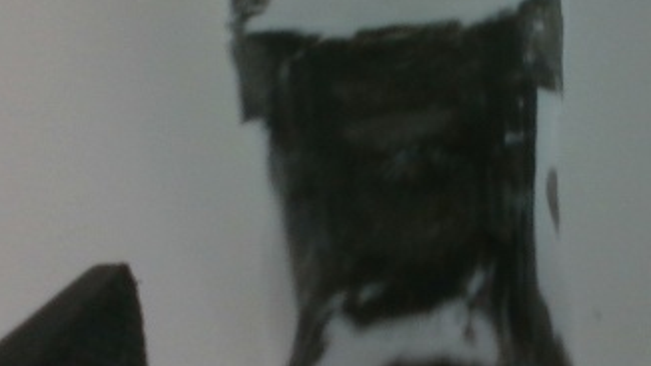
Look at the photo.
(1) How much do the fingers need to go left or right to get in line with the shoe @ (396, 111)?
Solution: Left 0.4 cm
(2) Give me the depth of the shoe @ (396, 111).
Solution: 12.9 cm
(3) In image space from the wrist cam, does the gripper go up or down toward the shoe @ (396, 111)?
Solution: Up
